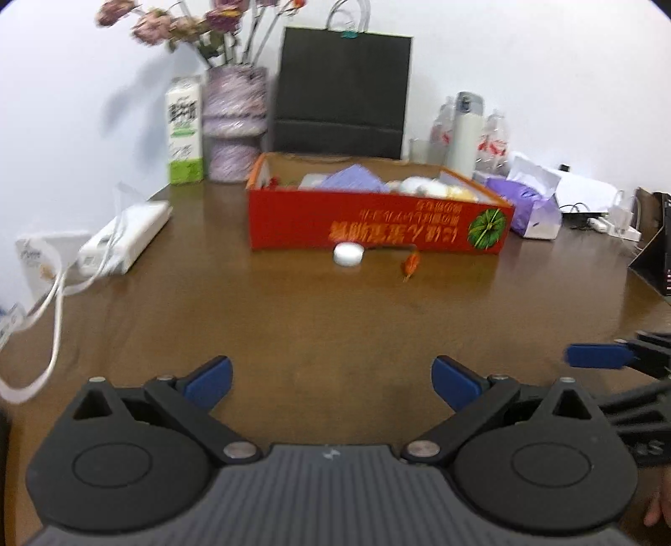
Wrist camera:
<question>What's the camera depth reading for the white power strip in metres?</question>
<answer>0.28 m</answer>
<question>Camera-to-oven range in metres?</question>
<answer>I can't answer that: there isn't an oven in the photo.</answer>
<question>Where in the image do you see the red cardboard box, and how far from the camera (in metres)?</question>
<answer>column 378, row 225, 0.33 m</answer>
